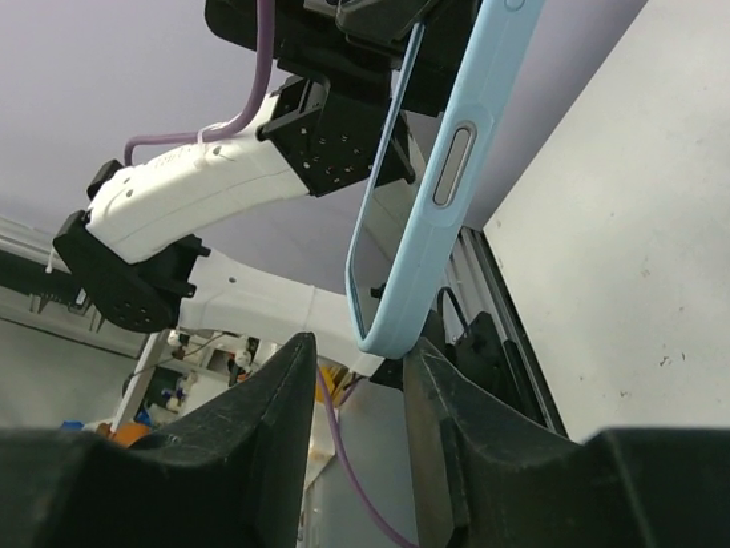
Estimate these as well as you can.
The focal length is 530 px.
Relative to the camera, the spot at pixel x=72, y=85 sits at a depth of 25.9 inches.
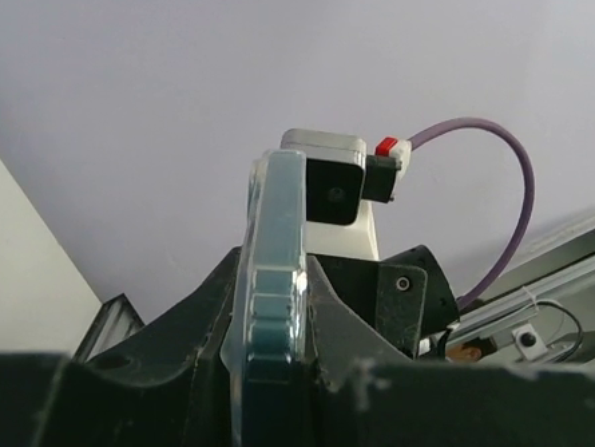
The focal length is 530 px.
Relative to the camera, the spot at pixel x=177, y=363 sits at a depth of 3.0 inches.
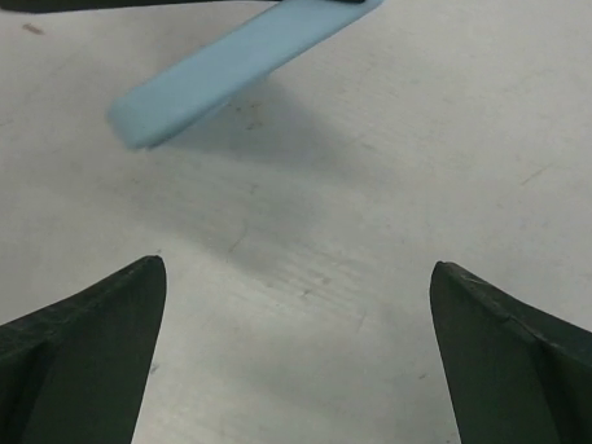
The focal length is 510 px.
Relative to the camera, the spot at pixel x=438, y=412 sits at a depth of 8.8 inches.
